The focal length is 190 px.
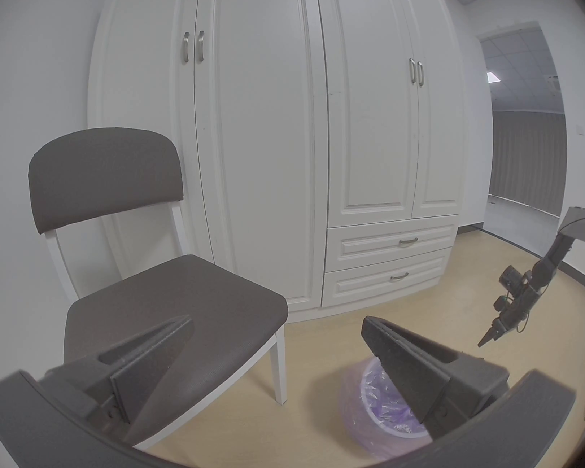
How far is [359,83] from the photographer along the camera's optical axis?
49.4 centimetres

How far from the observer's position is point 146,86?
1.165ft

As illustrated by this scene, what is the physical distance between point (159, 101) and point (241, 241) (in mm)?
510

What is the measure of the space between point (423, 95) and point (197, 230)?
0.994 m

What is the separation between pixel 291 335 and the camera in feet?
2.427

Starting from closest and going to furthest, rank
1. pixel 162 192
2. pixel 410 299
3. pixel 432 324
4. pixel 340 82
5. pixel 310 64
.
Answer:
pixel 162 192 → pixel 310 64 → pixel 340 82 → pixel 432 324 → pixel 410 299

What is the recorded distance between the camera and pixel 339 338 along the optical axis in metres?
0.716

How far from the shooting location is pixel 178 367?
7.24 inches

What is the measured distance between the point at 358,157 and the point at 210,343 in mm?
642

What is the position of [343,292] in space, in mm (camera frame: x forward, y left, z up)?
(784, -222, -252)

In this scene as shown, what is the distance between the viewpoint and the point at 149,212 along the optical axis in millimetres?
490

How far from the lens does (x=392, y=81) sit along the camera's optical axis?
50.9 cm

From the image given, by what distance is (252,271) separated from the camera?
0.650m

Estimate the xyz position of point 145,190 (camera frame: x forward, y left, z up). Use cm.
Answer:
(37.3, 35.9, 10.6)

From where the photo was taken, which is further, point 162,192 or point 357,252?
point 357,252

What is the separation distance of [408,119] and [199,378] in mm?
911

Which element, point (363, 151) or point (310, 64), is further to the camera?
point (363, 151)

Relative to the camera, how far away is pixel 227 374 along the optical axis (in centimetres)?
20.0

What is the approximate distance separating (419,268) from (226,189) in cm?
95.6

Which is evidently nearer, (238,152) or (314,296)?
(238,152)

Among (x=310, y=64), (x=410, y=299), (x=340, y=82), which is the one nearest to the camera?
(x=310, y=64)

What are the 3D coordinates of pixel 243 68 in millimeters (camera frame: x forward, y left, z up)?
(412, 131, 475)

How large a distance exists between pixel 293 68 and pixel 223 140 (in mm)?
309
